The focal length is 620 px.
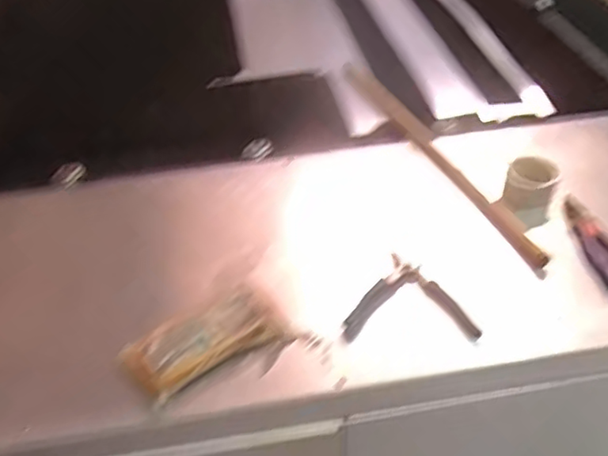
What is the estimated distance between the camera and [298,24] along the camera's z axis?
164.6 cm

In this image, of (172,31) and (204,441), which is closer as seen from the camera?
(204,441)

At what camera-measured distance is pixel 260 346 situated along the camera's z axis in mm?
831

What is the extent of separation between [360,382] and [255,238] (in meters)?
0.305

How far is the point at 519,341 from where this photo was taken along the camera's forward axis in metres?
0.831

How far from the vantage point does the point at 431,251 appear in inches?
37.32

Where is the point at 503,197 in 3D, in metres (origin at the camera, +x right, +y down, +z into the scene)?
(0.327, -0.050, 1.010)

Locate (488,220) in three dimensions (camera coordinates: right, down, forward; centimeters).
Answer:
(29.4, -1.2, 98.2)

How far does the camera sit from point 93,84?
6.158ft

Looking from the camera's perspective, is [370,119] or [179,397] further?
[370,119]

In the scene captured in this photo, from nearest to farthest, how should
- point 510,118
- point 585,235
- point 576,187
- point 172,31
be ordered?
point 585,235
point 576,187
point 510,118
point 172,31

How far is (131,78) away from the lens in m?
1.895

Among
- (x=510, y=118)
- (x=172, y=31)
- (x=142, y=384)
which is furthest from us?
(x=172, y=31)

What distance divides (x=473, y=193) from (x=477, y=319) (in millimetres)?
255

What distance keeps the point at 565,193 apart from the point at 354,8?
87.2 cm

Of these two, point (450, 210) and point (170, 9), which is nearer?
point (450, 210)

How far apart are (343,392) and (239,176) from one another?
46.0cm

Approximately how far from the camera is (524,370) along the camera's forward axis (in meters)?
0.818

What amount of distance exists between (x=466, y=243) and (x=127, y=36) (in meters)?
1.351

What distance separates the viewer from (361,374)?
80.1 cm

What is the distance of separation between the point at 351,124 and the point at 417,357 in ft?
1.713

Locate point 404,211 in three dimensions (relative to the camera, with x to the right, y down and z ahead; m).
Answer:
(0.165, -0.026, 1.007)

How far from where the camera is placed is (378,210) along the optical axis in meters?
1.011
